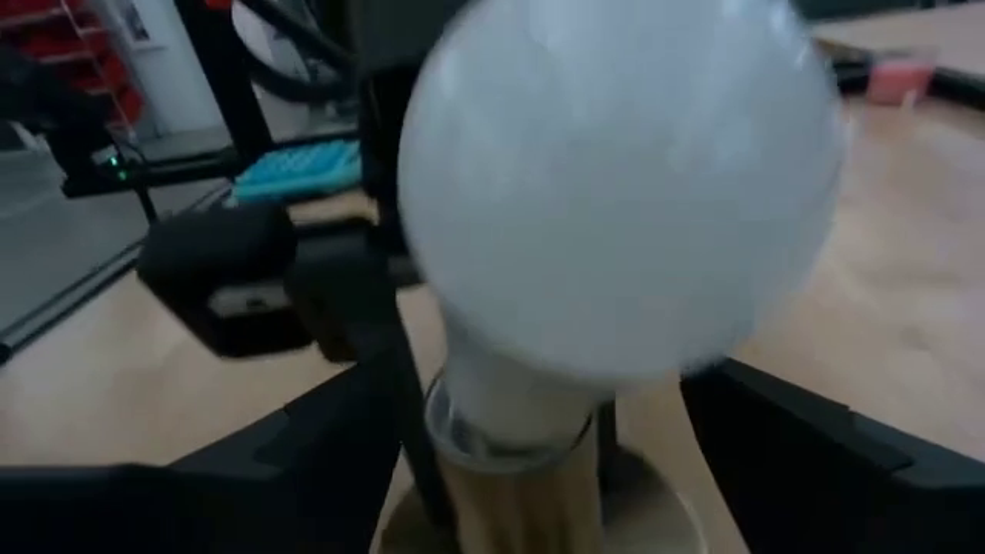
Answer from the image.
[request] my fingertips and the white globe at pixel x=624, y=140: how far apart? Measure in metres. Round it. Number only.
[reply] 0.06
